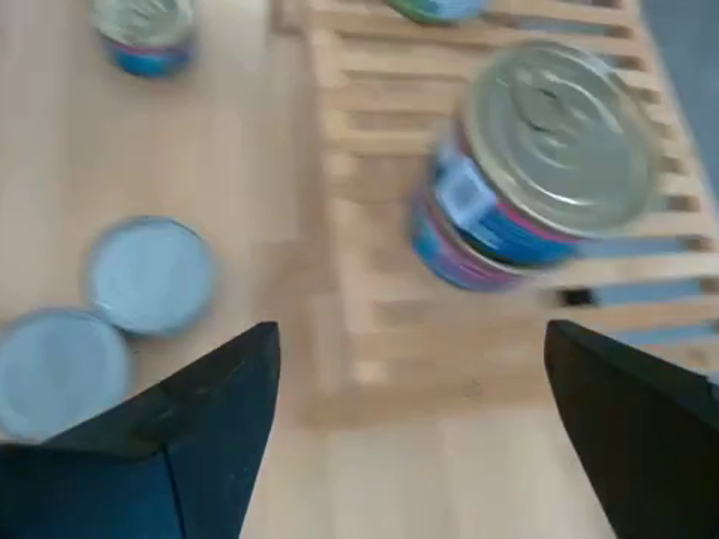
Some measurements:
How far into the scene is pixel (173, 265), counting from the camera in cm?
Its depth is about 35.4 cm.
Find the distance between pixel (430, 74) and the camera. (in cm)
Somewhere near 29.0 cm.
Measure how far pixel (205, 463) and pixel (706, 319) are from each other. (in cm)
I'd say 31.0 cm.
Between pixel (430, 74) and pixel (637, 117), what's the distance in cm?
Around 12.5 cm.
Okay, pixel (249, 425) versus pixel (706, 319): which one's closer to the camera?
pixel (249, 425)
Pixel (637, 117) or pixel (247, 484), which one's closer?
Going with pixel (247, 484).
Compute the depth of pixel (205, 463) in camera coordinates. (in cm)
The camera is 7.0 cm from pixel (205, 463).
